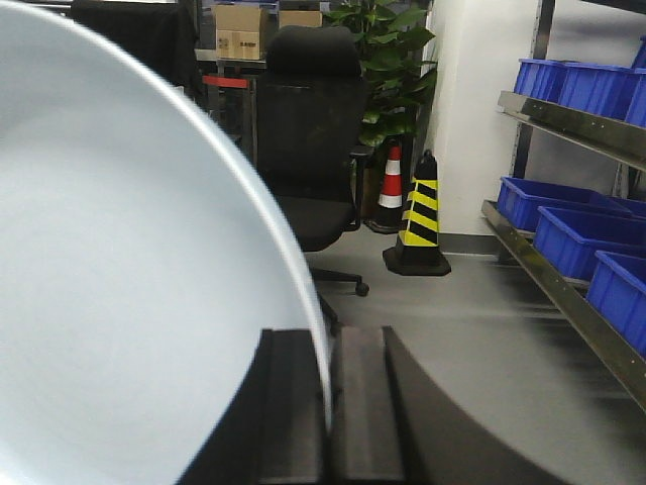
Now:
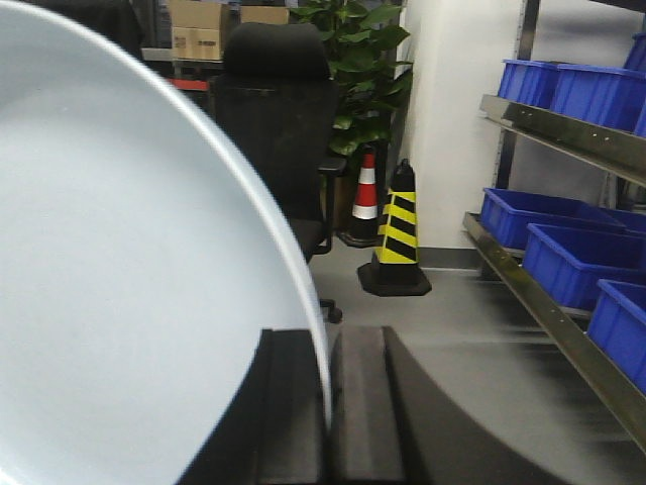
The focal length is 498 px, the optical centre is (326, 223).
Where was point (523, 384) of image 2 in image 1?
[531, 350]
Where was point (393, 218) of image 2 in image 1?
[416, 204]
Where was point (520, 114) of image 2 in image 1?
[532, 108]
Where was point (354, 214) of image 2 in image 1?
[381, 203]
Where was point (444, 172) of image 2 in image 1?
[465, 163]
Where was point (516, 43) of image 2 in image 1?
[532, 44]
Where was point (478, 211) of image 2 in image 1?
[496, 199]
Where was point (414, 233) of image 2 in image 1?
[436, 219]
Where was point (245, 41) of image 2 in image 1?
[286, 44]
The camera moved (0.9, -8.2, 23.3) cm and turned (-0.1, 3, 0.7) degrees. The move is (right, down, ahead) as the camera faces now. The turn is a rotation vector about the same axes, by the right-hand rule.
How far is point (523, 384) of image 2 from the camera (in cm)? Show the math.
Same point in image 1: (531, 350)
Lens distortion: small
Without the rotation = (531, 350) rotated by (0.1, -3, -0.7) degrees = (503, 344)
Parallax in y = 344 − 384 = -40 px
Pixels from centre = 344 − 223 = 121 px
Depth = (focal length × move down − pixels from centre × move ahead) ÷ parallax = (498 × (-8.2) − 121 × 23.3) ÷ (-40) = (-4083.6 − 2819.3) ÷ (-40) = -6902.9 ÷ (-40) = 172.6 cm
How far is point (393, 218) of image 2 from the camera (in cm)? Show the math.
Same point in image 1: (416, 204)
Lens distortion: small
Without the rotation = (416, 204) rotated by (0.1, -3, -0.7) degrees = (389, 202)
Parallax in y = 202 − 218 = -16 px
Pixels from centre = 202 − 223 = -21 px
Depth = (focal length × move down − pixels from centre × move ahead) ÷ parallax = (498 × (-8.2) − (-21) × 23.3) ÷ (-16) = (-4083.6 − (-489.3)) ÷ (-16) = -3594.3 ÷ (-16) = 224.6 cm
